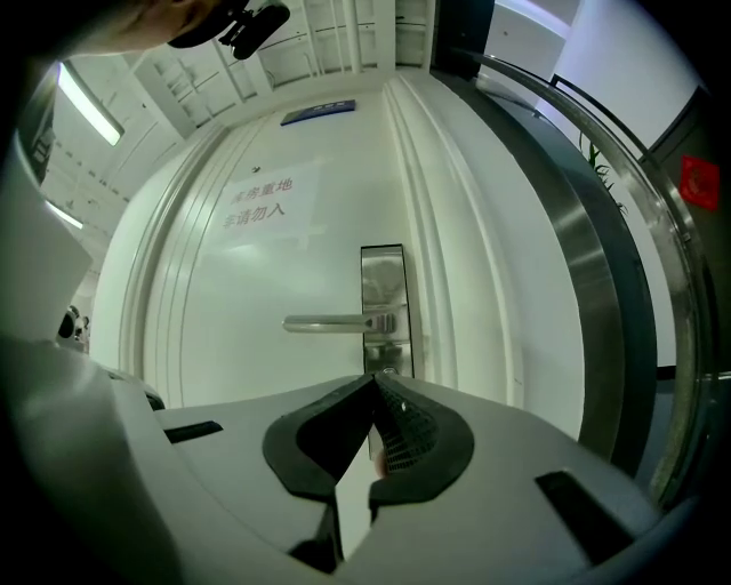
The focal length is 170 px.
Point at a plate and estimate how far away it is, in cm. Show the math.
Pixel: (384, 302)
Edge pixels: (364, 312), (408, 310)
Size in the image = √((408 − 364)² + (312 − 310)²) = 44 px
Actual size ≈ 6.2 cm
Distance = focal length × actual size ÷ size in the image = 170 × 6.2 ÷ 44 = 24.0 cm
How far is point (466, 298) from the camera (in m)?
0.196
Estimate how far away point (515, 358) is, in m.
0.159
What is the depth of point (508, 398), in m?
0.147
